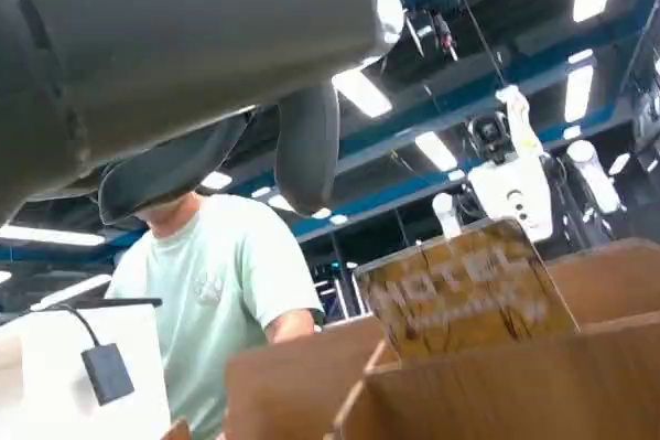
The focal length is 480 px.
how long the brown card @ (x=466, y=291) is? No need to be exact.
6 cm
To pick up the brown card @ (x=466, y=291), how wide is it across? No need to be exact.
4 cm
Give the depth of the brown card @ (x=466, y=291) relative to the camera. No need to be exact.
15 cm
